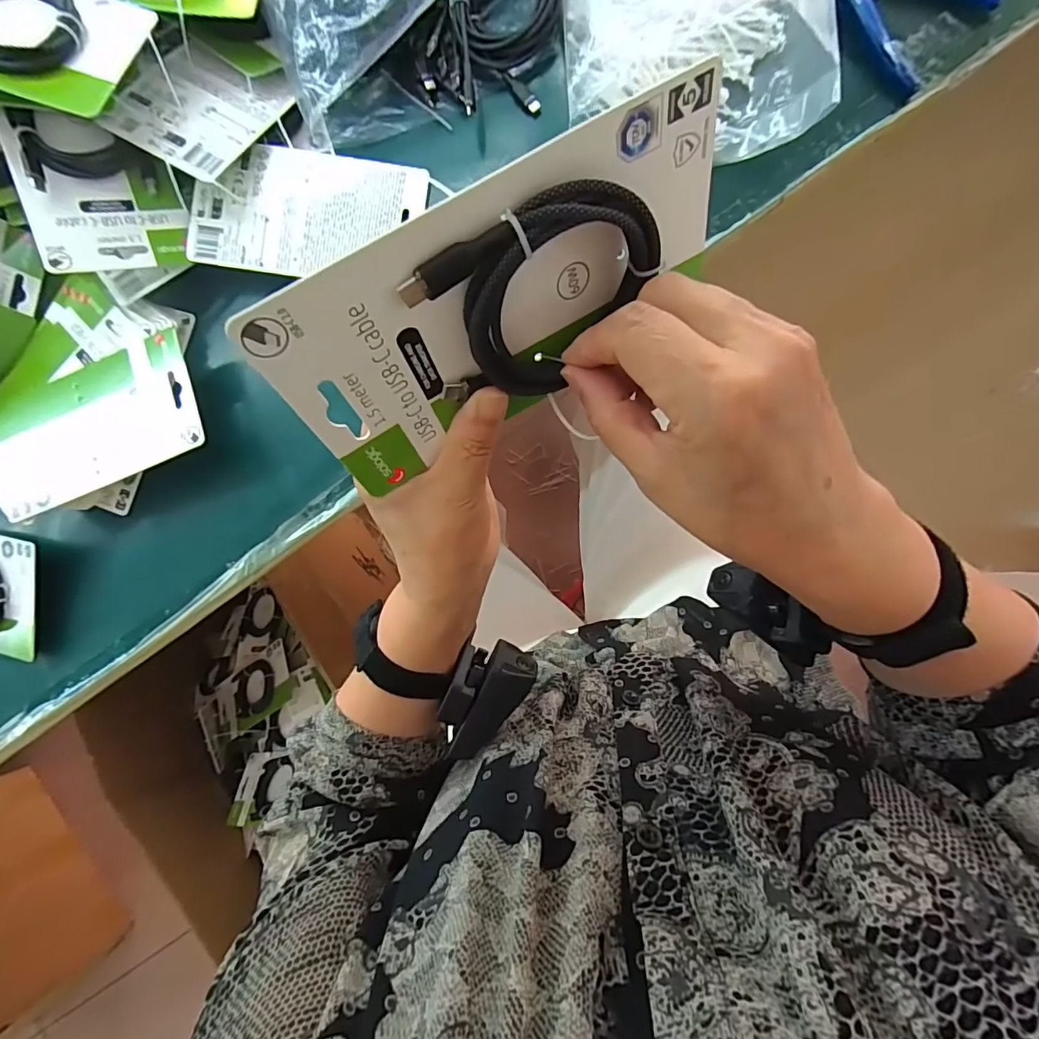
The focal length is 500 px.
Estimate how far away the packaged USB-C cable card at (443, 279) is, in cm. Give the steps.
Edges: (231, 342), (720, 71)
True size ≈ 21.3 cm
Size in the image = √((720 − 231)² + (342 − 71)²) = 559 px
Depth = focal length × true size / size in the image = 500 × 21.3 / 559 = 19.1 cm
